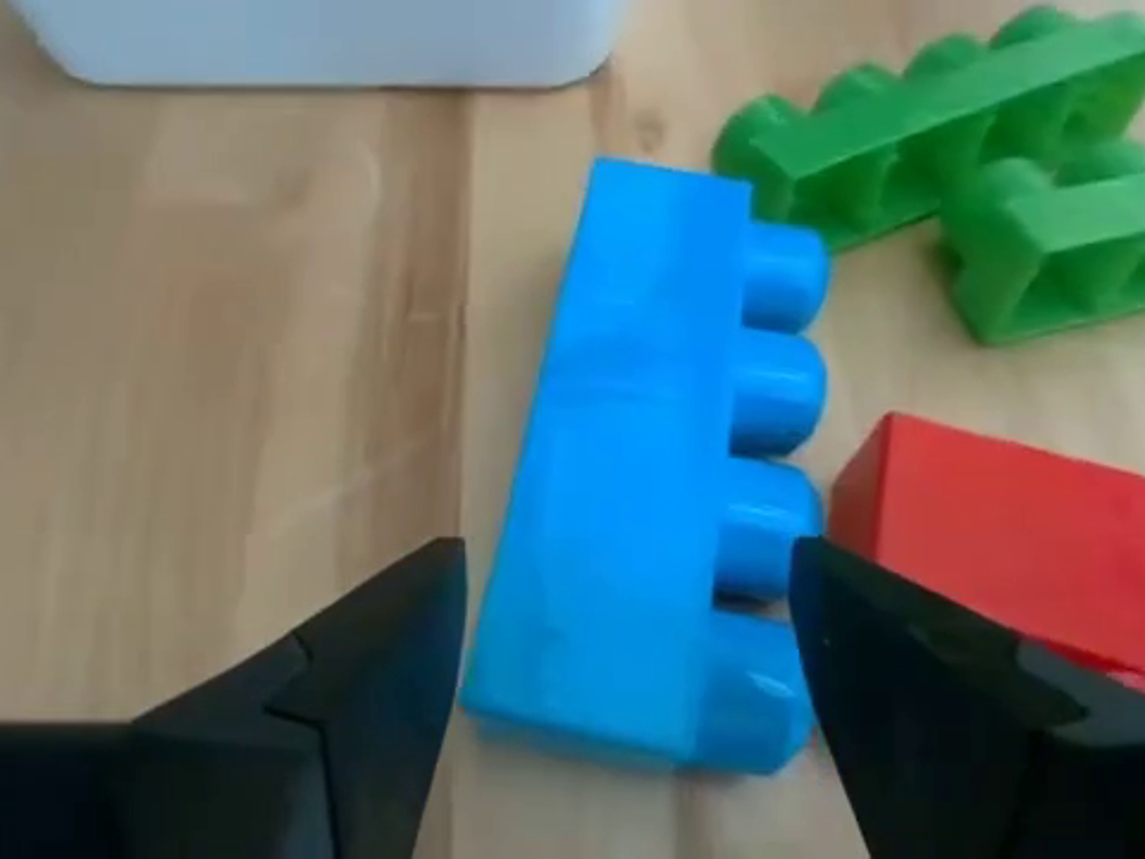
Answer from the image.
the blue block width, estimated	0.056m
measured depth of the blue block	0.142m
